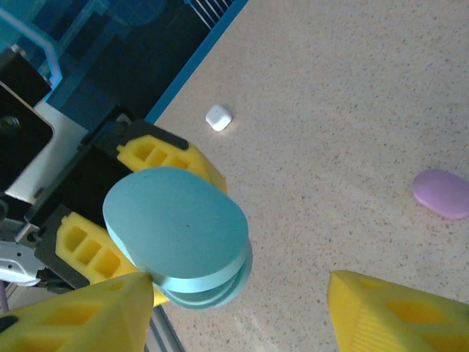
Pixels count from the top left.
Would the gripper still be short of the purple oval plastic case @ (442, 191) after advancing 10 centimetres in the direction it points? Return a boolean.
true
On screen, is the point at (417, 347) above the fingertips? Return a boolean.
False.
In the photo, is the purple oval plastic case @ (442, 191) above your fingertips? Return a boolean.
True.
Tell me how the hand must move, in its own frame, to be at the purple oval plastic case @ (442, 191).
Shift 21.1 centimetres to the right, 6.8 centimetres down and 19.0 centimetres forward.
